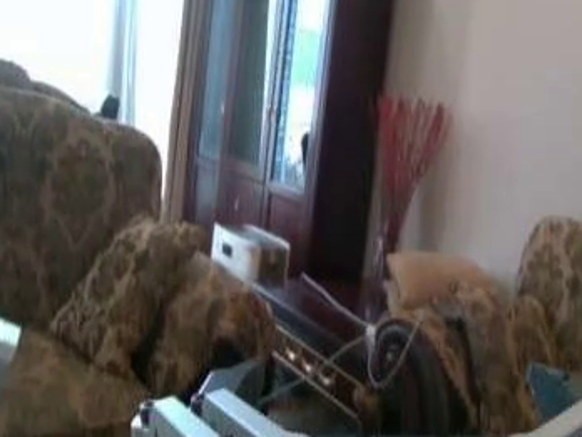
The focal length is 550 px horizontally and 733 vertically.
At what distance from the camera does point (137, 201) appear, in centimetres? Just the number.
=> 203.2
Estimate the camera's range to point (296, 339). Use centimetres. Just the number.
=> 220.6
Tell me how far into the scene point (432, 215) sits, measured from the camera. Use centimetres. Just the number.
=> 272.6
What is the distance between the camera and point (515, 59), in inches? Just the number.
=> 93.2
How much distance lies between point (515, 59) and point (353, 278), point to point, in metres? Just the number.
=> 1.280
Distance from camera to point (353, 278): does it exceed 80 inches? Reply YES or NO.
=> YES.
